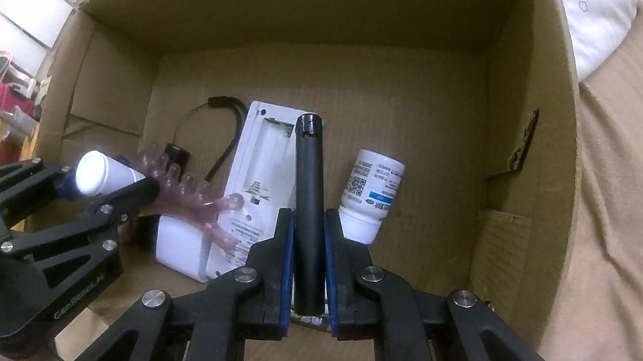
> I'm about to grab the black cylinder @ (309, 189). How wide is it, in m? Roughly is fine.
roughly 0.01 meters
